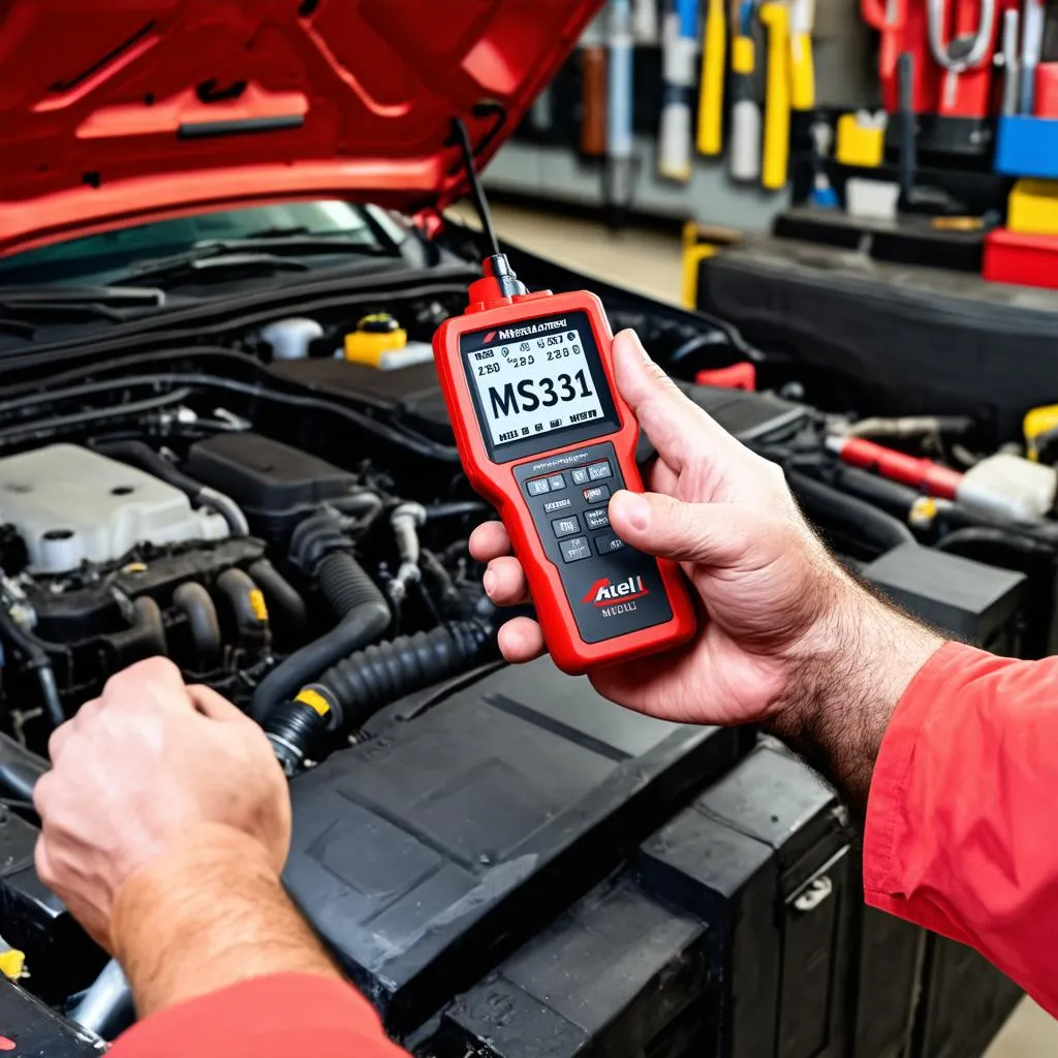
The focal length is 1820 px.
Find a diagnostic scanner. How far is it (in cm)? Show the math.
Position in the image: (558, 466)
Edge pixels: (488, 259), (627, 659)
Size in pixels = √((627 - 488)² + (659 - 259)²) = 423 px
Real size ≈ 20.4 cm
Distance from the camera = focal length × real size / size in pixels = 1820 × 20.4 / 423 = 87.8 cm
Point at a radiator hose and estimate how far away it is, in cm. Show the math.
Position in the image: (373, 685)
Edge pixels: (270, 740), (490, 625)
Size in pixels = √((490 - 270)² + (740 - 625)²) = 248 px
Real size ≈ 13.7 cm
Distance from the camera = focal length × real size / size in pixels = 1820 × 13.7 / 248 = 100.5 cm
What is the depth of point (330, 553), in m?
1.098
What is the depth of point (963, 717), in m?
0.830
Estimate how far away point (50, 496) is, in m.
1.076
